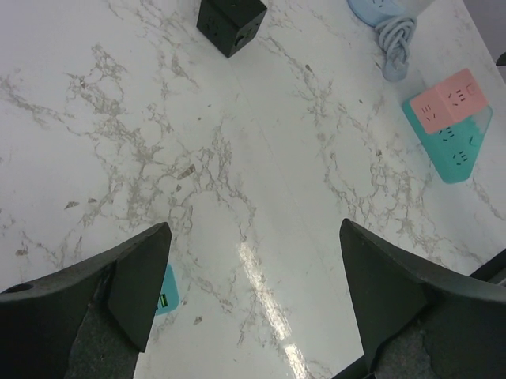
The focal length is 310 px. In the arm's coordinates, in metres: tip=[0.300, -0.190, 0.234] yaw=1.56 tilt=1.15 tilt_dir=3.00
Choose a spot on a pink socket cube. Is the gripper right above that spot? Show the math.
Pink socket cube: at (455, 98)
Going straight down, the gripper lands at: (201, 254)
Error right in the image ≈ 0.315 m
Error up in the image ≈ 0.202 m
Image right, in the arm's axes = (cos(yaw), sin(yaw)) = (cos(1.56), sin(1.56)) = (0.011, 1.000)
Image up, in the arm's axes = (-sin(yaw), cos(yaw)) = (-1.000, 0.011)
Move = error right × image right + error up × image up = 0.315 × (0.011, 1.000) + 0.202 × (-1.000, 0.011) = (-0.199, 0.317) m
New position = tip + move = (0.300, -0.190) + (-0.199, 0.317) = (0.101, 0.127) m
Length of the move = √((-0.199)² + 0.317²) = 0.374 m
Lined up (within 0.02 m)? 0.374 ≥ 0.02, so no
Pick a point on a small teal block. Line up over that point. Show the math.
Small teal block: at (452, 148)
Going straight down, the gripper lands at: (201, 254)
Error right in the image ≈ 0.364 m
Error up in the image ≈ 0.160 m
Image right, in the arm's axes = (cos(yaw), sin(yaw)) = (cos(1.56), sin(1.56)) = (0.011, 1.000)
Image up, in the arm's axes = (-sin(yaw), cos(yaw)) = (-1.000, 0.011)
Move = error right × image right + error up × image up = 0.364 × (0.011, 1.000) + 0.160 × (-1.000, 0.011) = (-0.156, 0.366) m
New position = tip + move = (0.300, -0.190) + (-0.156, 0.366) = (0.144, 0.176) m
Length of the move = √((-0.156)² + 0.366²) = 0.398 m
Lined up before moving (within 0.02 m)? 0.398 ≥ 0.02, so no
